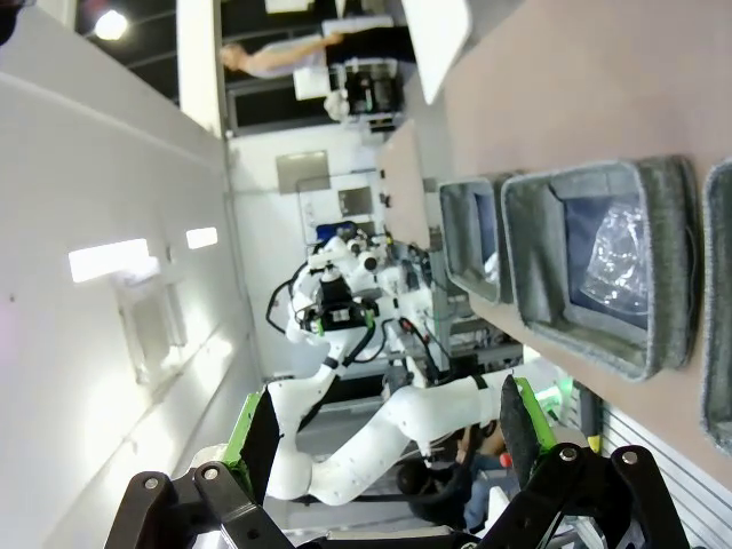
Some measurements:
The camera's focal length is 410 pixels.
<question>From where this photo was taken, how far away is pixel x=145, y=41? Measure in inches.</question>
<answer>Around 170 inches.</answer>
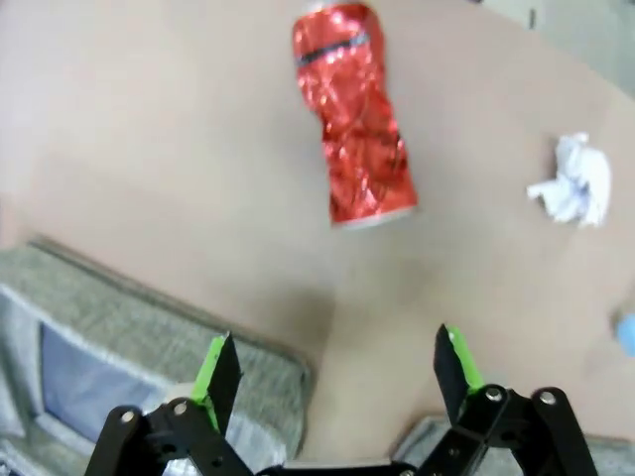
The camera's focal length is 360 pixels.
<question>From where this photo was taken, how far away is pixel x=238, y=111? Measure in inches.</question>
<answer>Around 9 inches.</answer>
